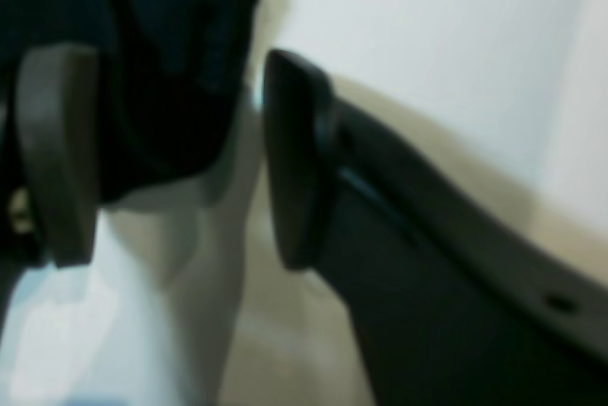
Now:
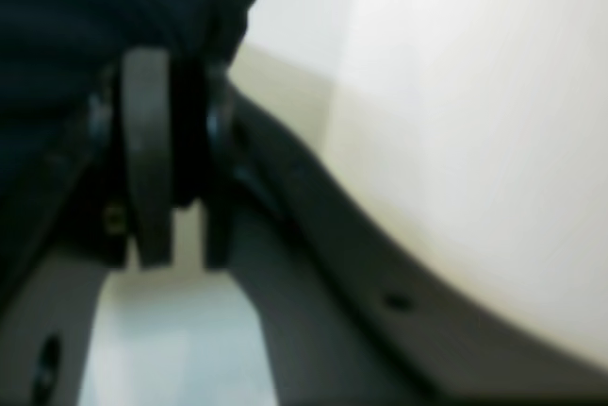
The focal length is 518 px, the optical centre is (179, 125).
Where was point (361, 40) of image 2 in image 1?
out of view
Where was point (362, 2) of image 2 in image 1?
out of view
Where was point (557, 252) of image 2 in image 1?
out of view
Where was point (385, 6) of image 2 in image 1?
out of view
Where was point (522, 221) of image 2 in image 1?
out of view
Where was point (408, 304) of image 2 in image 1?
on the gripper
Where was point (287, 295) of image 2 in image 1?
on the gripper
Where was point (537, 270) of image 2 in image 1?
out of view
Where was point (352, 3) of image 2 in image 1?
out of view
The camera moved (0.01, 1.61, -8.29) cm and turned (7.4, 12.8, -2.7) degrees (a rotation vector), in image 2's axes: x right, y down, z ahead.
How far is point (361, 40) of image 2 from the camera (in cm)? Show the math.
In image 1: out of view, so can't triangulate
Depth by eye ≈ 23.4 cm
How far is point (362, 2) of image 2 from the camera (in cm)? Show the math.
In image 1: out of view, so can't triangulate
Depth by eye ≈ 23.6 cm
